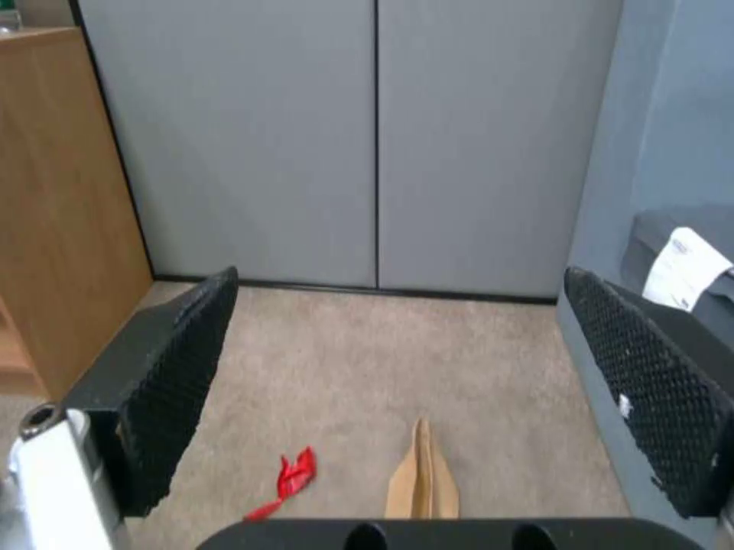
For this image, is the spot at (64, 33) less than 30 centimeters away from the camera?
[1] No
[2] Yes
[1] No
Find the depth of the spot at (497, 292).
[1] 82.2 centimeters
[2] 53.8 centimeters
[1] 82.2 centimeters
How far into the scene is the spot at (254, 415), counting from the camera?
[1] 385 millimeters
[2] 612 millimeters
[2] 612 millimeters
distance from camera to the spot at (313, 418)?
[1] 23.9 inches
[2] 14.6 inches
[1] 23.9 inches
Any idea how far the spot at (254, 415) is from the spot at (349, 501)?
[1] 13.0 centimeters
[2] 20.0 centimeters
[2] 20.0 centimeters
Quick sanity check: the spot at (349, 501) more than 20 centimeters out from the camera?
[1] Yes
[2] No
[1] Yes
